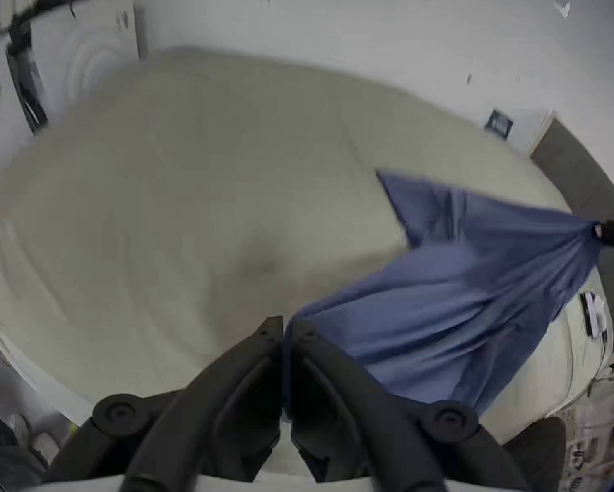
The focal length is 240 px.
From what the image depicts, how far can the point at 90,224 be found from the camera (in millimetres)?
242

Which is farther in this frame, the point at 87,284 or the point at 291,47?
the point at 291,47

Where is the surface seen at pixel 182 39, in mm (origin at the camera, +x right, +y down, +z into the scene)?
(-575, -961, 702)

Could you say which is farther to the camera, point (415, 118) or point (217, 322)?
point (415, 118)

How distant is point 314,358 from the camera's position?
8.2 cm

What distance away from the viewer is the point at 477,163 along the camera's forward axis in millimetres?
604

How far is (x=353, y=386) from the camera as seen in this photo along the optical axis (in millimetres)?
66

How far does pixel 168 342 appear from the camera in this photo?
0.685 ft

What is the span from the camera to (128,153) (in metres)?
0.320

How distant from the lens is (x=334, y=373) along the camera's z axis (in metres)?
0.073

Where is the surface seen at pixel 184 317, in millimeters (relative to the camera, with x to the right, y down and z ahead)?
(-132, 81, 227)

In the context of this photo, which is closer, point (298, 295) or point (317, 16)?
point (298, 295)

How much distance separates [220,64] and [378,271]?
2.803 feet

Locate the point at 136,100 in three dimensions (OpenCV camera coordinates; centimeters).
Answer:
(-43.4, -36.7, 41.3)

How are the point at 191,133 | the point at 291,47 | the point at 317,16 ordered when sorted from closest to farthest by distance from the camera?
the point at 191,133
the point at 317,16
the point at 291,47

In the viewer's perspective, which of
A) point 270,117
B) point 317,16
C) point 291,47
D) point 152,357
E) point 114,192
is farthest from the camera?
point 291,47

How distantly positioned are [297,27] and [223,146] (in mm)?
791

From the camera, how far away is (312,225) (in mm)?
324

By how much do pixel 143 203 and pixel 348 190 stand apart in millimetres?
320

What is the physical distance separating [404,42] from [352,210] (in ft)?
3.022

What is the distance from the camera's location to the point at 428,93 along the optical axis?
0.854 meters

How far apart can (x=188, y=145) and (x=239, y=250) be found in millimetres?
236

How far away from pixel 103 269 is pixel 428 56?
1.262m
